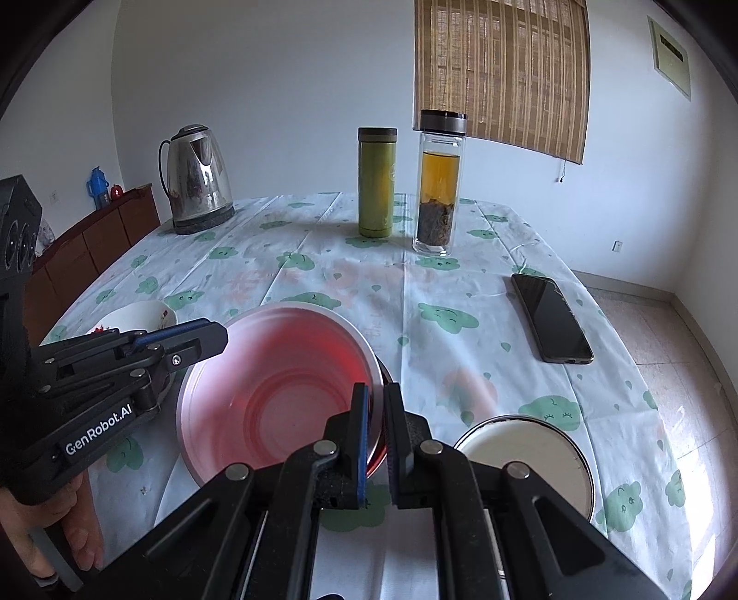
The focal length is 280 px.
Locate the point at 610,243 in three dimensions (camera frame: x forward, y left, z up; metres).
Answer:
(1.585, -1.877, 0.590)

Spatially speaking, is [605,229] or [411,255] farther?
[605,229]

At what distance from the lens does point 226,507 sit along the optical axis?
0.174 feet

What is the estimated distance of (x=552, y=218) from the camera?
5.225ft

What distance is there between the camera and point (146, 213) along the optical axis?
170.5 cm

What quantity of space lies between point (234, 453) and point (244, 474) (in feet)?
0.320

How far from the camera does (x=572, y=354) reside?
252 mm

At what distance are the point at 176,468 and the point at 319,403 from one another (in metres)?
0.140

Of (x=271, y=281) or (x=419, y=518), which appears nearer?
(x=419, y=518)

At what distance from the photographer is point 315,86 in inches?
49.33

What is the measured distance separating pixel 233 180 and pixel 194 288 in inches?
69.85

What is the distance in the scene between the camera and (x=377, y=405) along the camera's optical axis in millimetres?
122

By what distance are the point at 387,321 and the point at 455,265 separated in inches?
6.41

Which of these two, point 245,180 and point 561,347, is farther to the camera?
point 245,180

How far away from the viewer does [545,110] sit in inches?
45.60

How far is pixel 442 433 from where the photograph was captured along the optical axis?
0.202 m

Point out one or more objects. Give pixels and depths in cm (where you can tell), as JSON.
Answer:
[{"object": "black phone", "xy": [551, 323], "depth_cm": 29.1}, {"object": "red bowl", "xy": [276, 396], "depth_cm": 17.7}, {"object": "wooden cabinet", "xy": [92, 244]}, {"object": "flower plate", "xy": [138, 318], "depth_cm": 25.5}]

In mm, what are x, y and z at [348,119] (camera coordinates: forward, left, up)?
(1392, 143, 1188)
